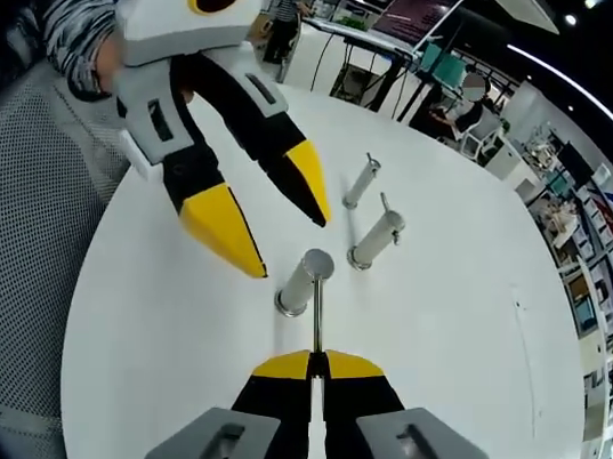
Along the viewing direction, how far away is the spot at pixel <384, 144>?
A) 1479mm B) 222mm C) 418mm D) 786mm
C) 418mm
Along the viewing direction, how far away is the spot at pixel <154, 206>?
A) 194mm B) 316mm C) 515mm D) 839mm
A) 194mm
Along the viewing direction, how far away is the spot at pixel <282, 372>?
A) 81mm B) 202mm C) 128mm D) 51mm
A) 81mm
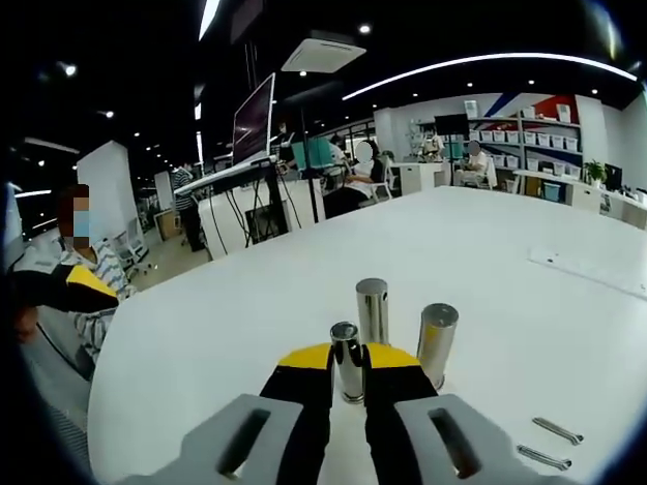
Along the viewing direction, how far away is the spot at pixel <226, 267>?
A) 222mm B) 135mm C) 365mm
C) 365mm
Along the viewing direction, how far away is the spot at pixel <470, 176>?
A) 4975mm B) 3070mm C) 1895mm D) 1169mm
B) 3070mm
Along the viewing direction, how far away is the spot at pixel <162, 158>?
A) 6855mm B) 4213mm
B) 4213mm
